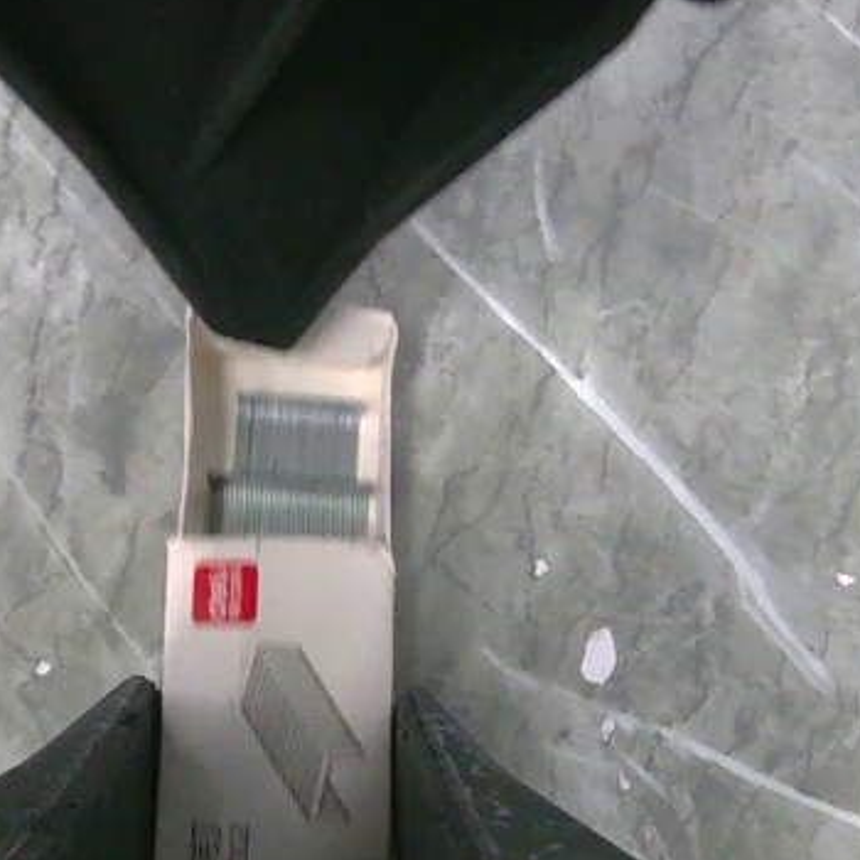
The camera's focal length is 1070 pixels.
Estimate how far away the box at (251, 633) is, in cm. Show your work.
Actual size ~ 2.9 cm
Opposite edges: (165, 633), (391, 634)
Size in the image = sqrt((391 - 165)**2 + (634 - 633)**2) = 226 px
Depth = focal length * actual size / size in the image = 1070 * 2.9 / 226 = 13.7 cm
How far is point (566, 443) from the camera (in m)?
0.16
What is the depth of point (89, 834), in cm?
9.9
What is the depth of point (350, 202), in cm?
11.9
